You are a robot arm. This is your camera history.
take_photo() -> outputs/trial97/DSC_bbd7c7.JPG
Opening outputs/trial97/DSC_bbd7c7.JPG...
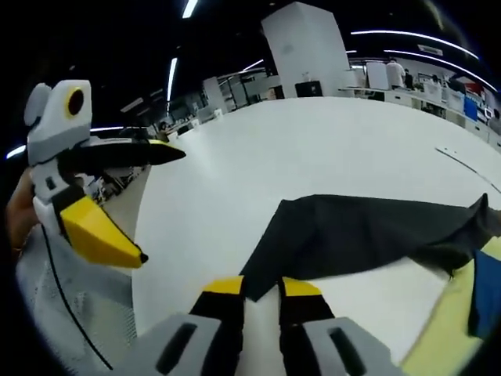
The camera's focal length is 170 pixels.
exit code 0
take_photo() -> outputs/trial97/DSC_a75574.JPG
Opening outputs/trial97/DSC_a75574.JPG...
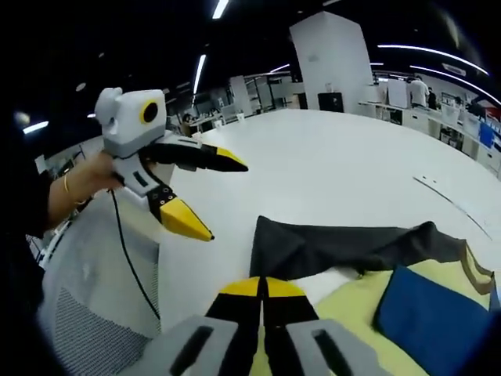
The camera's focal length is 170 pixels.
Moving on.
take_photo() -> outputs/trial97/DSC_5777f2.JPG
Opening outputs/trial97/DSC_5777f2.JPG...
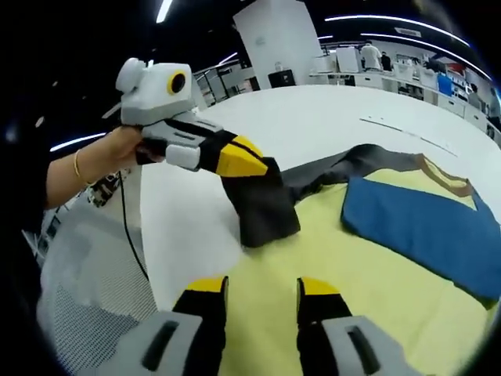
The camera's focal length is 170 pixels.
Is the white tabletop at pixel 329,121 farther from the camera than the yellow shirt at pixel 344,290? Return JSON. {"estimate": true}
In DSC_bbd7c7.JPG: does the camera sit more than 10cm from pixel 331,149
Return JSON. {"estimate": true}
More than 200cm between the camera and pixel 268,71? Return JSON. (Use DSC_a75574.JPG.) {"estimate": true}
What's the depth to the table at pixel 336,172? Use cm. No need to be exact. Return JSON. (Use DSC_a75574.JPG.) {"estimate_cm": 35}
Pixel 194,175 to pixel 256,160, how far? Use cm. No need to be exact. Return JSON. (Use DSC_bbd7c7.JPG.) {"estimate_cm": 15}
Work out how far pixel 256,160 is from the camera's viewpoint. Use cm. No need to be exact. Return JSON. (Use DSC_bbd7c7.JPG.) {"estimate_cm": 32}
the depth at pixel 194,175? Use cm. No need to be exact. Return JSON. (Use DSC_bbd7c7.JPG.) {"estimate_cm": 36}
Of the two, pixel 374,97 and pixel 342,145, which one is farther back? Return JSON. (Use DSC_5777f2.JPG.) {"estimate": "pixel 374,97"}
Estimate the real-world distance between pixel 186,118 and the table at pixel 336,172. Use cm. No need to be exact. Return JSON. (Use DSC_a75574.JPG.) {"estimate_cm": 536}
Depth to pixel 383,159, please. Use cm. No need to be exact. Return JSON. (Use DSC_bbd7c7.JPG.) {"estimate_cm": 20}
